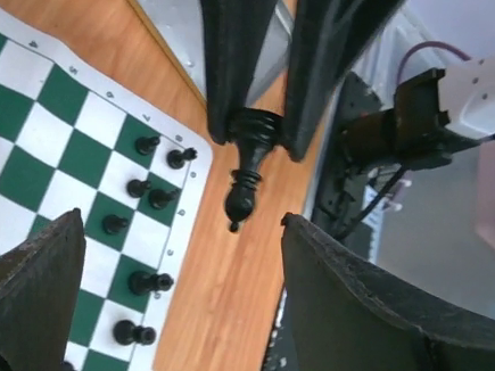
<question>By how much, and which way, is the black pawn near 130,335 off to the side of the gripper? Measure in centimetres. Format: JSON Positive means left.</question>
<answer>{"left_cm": 4.2}</answer>
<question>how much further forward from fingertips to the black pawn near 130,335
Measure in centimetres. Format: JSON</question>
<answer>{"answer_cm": 5.1}</answer>
